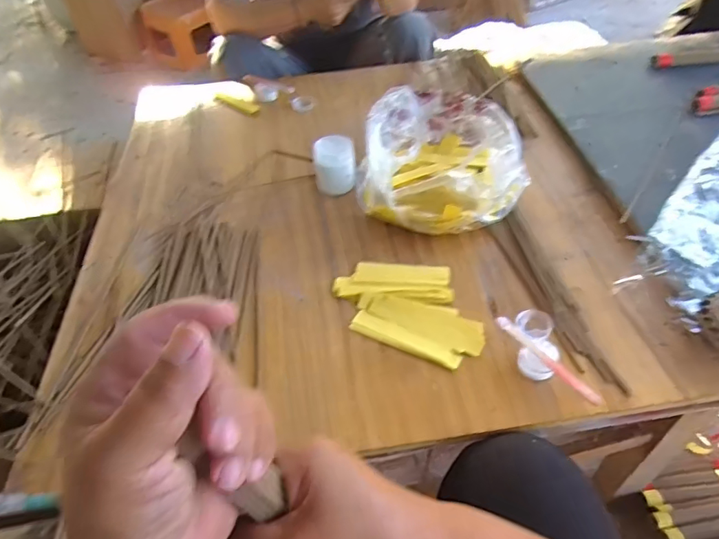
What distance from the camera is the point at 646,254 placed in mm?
554

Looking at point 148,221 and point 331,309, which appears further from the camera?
point 148,221

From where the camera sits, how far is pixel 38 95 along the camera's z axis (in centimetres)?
185.9

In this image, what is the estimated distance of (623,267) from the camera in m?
0.57

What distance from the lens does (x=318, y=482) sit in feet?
0.71

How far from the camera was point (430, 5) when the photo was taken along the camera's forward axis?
2.19m

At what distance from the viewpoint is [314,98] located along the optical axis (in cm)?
87.3

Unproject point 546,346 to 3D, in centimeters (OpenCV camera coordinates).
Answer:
(18.9, 7.8, 48.9)

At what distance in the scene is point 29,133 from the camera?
1.62 metres

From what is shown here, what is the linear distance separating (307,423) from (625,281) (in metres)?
0.38

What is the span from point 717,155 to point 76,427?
78.1 centimetres

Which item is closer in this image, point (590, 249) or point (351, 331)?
point (351, 331)

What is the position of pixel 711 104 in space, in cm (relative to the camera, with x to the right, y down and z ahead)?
(53.8, -25.1, 73.7)

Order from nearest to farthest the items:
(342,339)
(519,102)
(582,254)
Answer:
(342,339), (582,254), (519,102)

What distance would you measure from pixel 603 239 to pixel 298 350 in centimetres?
40.3

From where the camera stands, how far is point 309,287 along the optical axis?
1.919ft

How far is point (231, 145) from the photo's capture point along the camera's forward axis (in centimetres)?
79.8

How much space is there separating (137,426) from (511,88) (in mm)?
851

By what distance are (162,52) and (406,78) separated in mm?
1326

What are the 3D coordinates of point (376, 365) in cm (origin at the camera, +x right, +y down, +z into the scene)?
(1.8, 10.1, 51.2)

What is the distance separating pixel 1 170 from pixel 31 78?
0.64 m

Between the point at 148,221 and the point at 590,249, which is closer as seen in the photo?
the point at 590,249

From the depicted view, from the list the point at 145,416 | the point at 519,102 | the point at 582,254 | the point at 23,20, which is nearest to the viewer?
the point at 145,416
